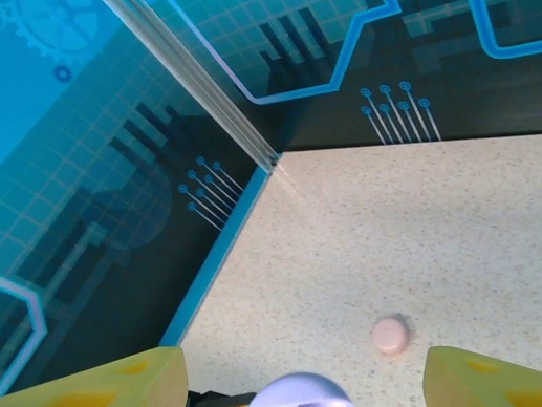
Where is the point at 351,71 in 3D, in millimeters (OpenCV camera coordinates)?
(134, -217, 674)

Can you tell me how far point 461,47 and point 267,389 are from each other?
54.2 centimetres

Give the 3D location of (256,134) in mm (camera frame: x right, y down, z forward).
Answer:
(-33, -159, 965)

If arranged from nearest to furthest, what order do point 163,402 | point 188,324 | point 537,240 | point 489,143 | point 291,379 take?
point 163,402 < point 291,379 < point 537,240 < point 489,143 < point 188,324

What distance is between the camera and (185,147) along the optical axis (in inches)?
34.31

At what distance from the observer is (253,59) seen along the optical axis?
76.5cm

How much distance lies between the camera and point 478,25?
50.9cm

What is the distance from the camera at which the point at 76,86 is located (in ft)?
2.369

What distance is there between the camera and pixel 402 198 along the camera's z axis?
675 millimetres

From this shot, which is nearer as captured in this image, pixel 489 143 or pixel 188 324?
pixel 489 143

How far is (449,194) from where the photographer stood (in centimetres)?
62.4

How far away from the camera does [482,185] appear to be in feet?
1.957

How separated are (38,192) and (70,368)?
1.015 ft

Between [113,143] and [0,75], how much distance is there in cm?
19.2

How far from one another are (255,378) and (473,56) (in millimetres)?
570

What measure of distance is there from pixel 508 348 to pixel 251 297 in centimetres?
43.1

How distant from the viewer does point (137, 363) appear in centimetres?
8.2

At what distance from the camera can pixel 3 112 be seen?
2.144 ft

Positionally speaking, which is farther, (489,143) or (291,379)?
(489,143)

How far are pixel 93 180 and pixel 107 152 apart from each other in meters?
0.057

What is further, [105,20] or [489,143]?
[105,20]

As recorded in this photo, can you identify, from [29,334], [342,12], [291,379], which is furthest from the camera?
[29,334]

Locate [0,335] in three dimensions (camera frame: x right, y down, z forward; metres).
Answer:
(-0.419, 0.205, 0.655)
